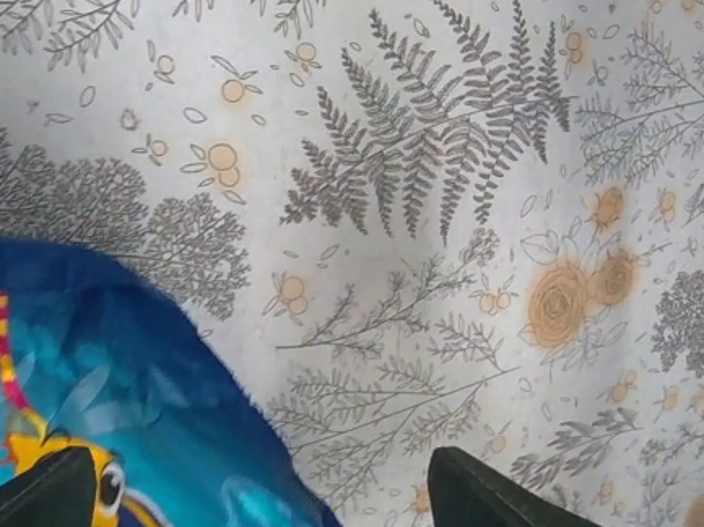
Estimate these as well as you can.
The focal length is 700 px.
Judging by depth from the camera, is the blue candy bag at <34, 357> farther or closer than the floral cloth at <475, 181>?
closer
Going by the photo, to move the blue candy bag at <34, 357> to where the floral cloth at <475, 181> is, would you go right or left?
right
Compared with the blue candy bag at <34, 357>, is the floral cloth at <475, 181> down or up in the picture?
up
